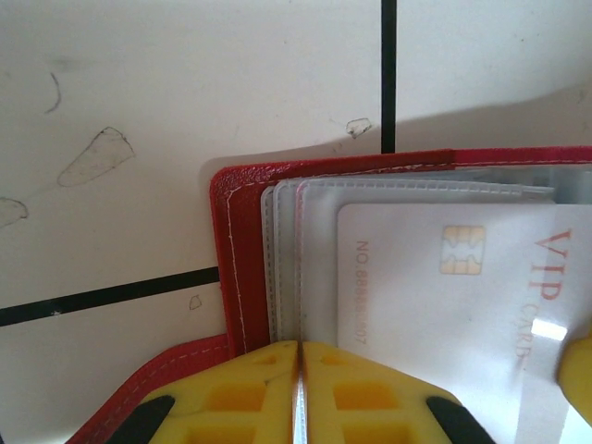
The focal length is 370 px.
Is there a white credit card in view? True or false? true
